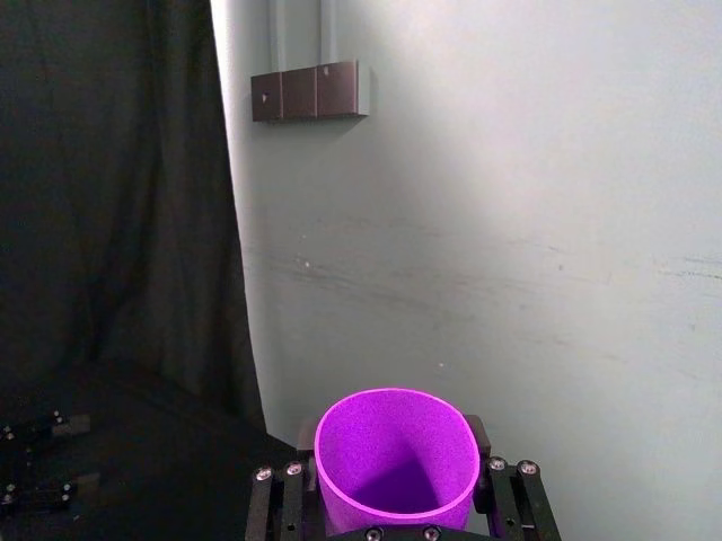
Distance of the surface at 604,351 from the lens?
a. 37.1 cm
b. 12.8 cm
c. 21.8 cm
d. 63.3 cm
d.
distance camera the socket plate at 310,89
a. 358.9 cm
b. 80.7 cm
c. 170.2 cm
b.
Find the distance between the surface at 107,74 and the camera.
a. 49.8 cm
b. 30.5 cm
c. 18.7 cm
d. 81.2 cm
d.
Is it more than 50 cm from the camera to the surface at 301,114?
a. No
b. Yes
b.
